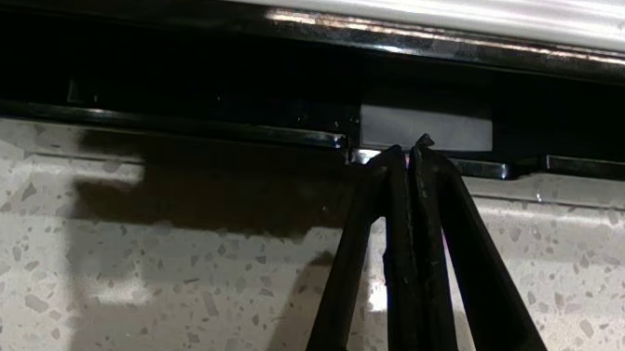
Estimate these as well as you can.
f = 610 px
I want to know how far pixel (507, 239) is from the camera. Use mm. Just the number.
183
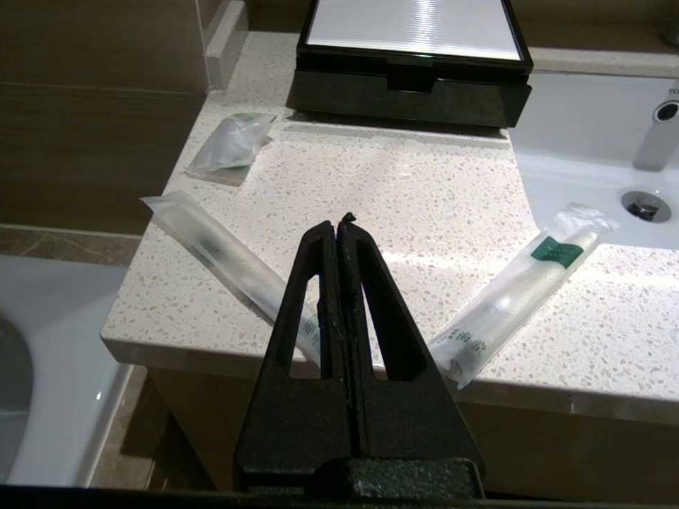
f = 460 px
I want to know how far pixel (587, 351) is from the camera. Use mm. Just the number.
315
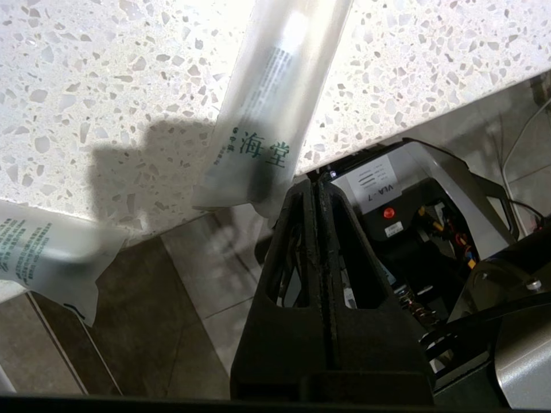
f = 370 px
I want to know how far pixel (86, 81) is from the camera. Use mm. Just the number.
141
